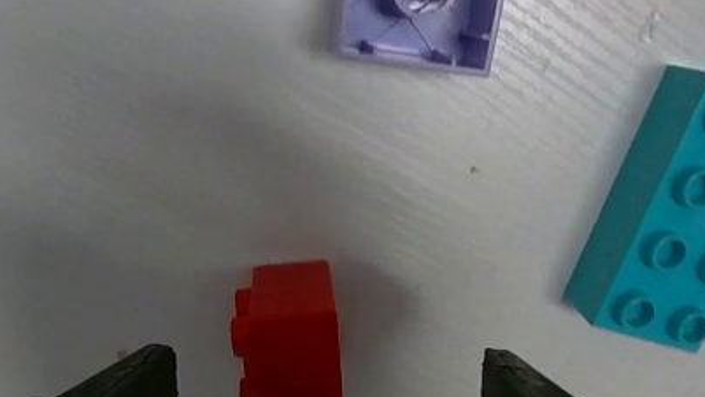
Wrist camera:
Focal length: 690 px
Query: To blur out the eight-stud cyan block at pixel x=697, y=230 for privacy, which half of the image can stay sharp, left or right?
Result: left
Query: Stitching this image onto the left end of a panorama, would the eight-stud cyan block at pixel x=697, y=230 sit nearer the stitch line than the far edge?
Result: yes
